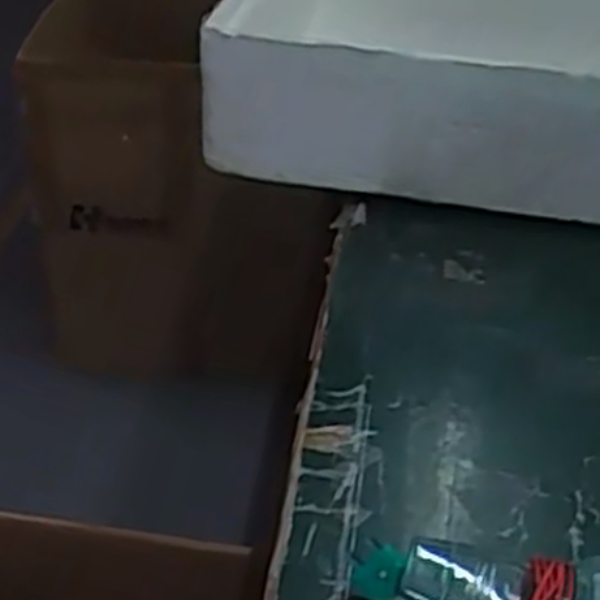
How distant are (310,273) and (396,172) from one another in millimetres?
889

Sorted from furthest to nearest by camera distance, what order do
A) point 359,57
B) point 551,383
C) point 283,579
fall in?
1. point 359,57
2. point 551,383
3. point 283,579

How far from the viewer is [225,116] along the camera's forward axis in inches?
27.79

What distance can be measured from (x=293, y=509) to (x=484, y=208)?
1.002 feet

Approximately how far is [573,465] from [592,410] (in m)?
0.04

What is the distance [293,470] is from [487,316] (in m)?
0.17

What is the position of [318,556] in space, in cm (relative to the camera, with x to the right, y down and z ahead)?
(0.8, 11.1, 43.8)

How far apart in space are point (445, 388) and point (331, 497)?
0.10 meters

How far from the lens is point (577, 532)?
1.507ft

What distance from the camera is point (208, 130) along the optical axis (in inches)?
27.44

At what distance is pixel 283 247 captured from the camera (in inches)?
59.95

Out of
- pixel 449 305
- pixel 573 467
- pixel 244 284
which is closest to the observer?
pixel 573 467

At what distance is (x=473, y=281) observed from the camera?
2.048 feet

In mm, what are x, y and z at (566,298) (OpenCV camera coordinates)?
(158, 0, 614)

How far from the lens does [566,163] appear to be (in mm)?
666

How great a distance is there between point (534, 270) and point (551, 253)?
0.03 metres

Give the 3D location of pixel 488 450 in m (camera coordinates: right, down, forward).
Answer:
(0.092, 0.074, 0.496)

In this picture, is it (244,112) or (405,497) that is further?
(244,112)

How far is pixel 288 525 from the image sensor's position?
0.46m

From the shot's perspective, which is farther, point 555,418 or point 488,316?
point 488,316

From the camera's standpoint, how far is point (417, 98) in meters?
0.66

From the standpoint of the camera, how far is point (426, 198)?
69.7 centimetres

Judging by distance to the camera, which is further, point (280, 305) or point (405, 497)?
point (280, 305)
